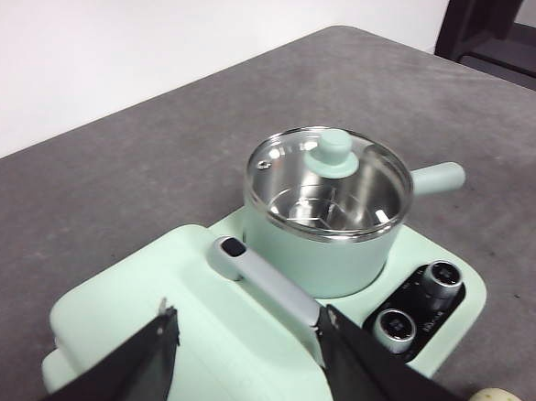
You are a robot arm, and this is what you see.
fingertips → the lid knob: 272mm
